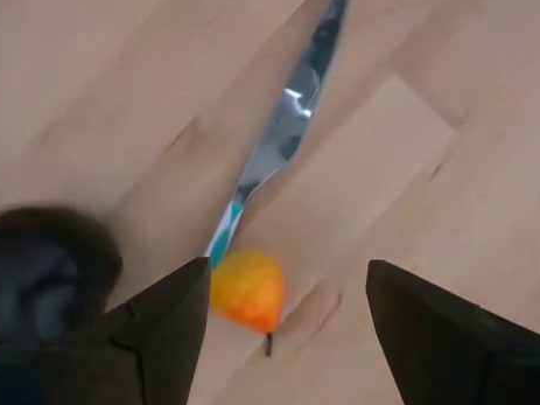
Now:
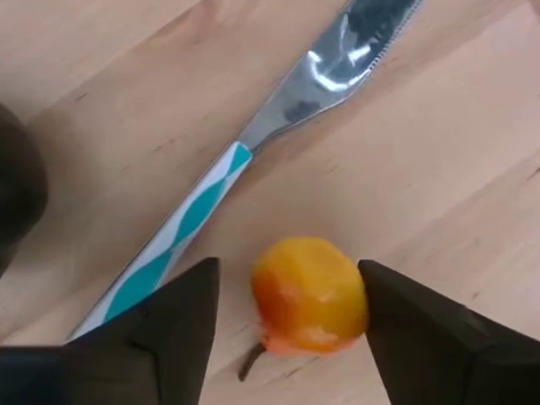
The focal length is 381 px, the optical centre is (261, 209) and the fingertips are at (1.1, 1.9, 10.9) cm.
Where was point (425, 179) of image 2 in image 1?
[359, 195]
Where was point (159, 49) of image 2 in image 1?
[170, 155]
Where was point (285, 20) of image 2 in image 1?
[242, 119]
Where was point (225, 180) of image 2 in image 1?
[230, 227]
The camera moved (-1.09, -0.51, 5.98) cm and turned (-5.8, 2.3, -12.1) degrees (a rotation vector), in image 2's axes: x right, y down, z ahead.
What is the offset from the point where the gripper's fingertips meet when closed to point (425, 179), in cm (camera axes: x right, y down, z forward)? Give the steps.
Match in image 1: (359, 195)
Lens distortion: small
Without the rotation = (359, 195) rotated by (5.8, -2.3, 12.1) degrees = (348, 176)
Shift in x = 348 - 425 = -77 px
Pixels from centre = 348 - 261 = 87 px
Depth = (focal length * move right - pixels from centre * move ahead) / shift = (381 * (-1.09) - 87 * 5.98) / (-77) = (-415.29 - 520.26) / (-77) = -935.55 / (-77) = 12.1 cm
Right of the camera = (x - centre x) * depth / focal length = (425 - 261) * 12.1 / 381 = 5.2 cm
Down from the camera = (y - centre y) * depth / focal length = (179 - 209) * 12.1 / 381 = -1.0 cm
Offset = (right, down, depth) - fingertips = (5.2, -1.0, 12.1) - (1.1, 1.9, 10.9) = (4.1, -2.9, 1.2) cm
Would closing now pinch that exact spot? no
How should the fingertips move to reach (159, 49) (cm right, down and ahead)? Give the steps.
Match in image 1: (170, 155)
Lens distortion: small
Without the rotation = (170, 155) rotated by (5.8, -2.3, 12.1) degrees = (170, 94)
Shift in y = 94 - 49 = 45 px
Pixels from centre = 94 - 209 = -115 px
Depth = (focal length * move down - pixels from centre * move ahead) / shift = (381 * (-0.51) - (-115) * 5.98) / 45 = (-194.31 - (-687.7)) / 45 = 493.39 / 45 = 11.0 cm
Right of the camera = (x - centre x) * depth / focal length = (159 - 261) * 11.0 / 381 = -2.9 cm
Down from the camera = (y - centre y) * depth / focal length = (49 - 209) * 11.0 / 381 = -4.6 cm
Offset = (right, down, depth) - fingertips = (-2.9, -4.6, 11.0) - (1.1, 1.9, 10.9) = (-4.0, -6.5, 0.1) cm
Would closing now pinch that exact spot? no
